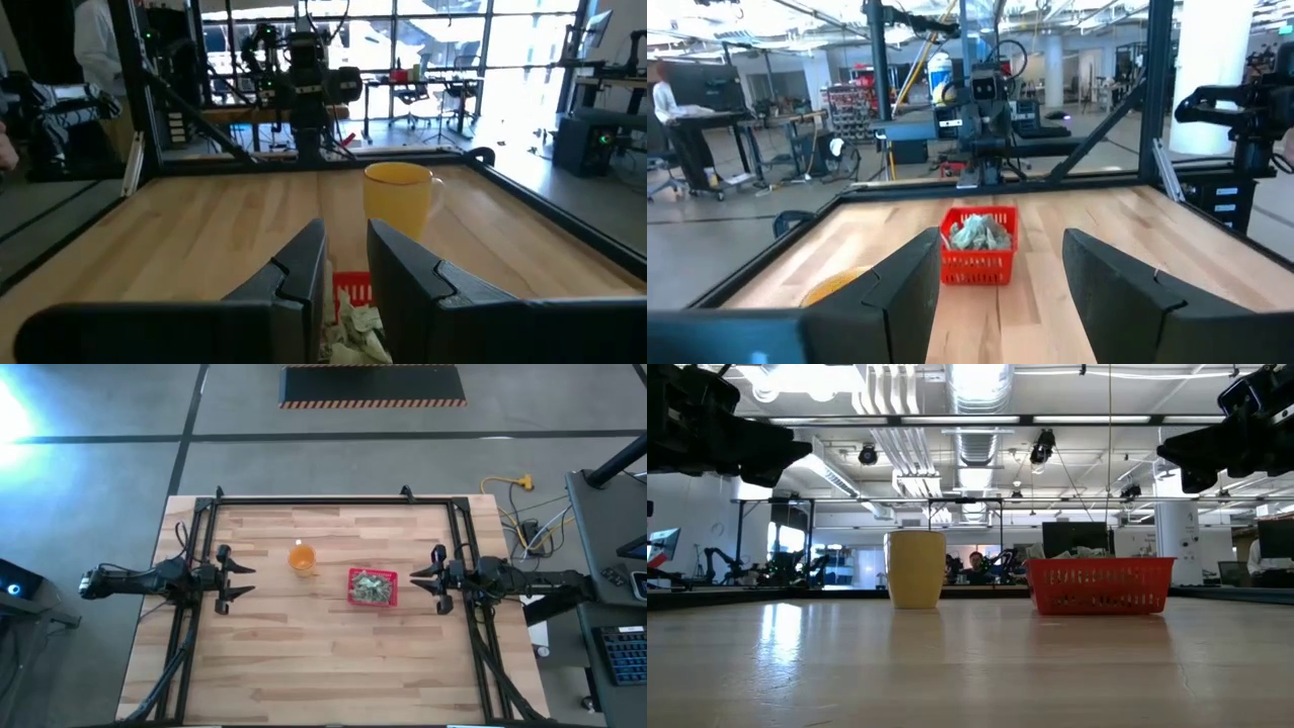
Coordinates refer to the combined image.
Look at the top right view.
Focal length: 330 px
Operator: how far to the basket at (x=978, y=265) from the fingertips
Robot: 0.251 m.
